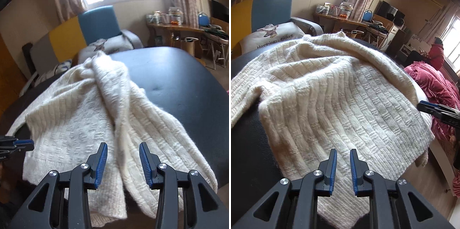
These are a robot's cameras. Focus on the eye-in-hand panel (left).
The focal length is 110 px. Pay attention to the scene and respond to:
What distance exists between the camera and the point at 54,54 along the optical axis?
97.4 cm

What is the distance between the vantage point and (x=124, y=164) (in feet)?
0.426

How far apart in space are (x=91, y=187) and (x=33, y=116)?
0.263m

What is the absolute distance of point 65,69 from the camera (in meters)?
0.910

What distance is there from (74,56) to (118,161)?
122.0 cm

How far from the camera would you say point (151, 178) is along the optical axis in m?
0.066

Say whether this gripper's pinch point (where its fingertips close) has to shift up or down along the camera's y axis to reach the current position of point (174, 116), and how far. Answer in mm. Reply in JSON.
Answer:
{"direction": "up", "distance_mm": 38}

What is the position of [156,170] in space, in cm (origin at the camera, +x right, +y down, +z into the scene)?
(3.2, 4.3, 7.2)

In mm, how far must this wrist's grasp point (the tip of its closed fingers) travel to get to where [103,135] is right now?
50

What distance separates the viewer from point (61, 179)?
66 millimetres

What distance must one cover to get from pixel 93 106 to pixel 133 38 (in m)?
0.674

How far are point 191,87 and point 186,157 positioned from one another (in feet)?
0.580

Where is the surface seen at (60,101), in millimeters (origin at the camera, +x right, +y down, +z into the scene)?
(-125, -30, 228)

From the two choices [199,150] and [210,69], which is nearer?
[199,150]

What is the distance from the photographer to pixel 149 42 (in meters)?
1.177

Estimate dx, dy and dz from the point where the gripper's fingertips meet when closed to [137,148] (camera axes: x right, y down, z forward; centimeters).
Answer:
(2.0, 0.6, 1.7)

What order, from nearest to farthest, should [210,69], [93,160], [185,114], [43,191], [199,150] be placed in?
[43,191]
[93,160]
[199,150]
[185,114]
[210,69]

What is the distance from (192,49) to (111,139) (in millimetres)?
1288

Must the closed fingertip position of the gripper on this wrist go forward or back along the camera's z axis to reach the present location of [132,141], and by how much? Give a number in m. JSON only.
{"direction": "forward", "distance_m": 0.025}

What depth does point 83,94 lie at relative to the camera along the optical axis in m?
0.238

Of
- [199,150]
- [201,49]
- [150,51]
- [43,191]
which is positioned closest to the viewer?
[43,191]

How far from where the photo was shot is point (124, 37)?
80.2 centimetres

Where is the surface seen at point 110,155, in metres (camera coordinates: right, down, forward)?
(-0.007, 0.056, 0.141)

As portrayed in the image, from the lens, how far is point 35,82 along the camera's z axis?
937 millimetres

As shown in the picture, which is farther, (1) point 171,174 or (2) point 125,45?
(2) point 125,45

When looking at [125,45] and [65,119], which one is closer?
[65,119]

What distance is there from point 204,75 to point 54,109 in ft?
1.360
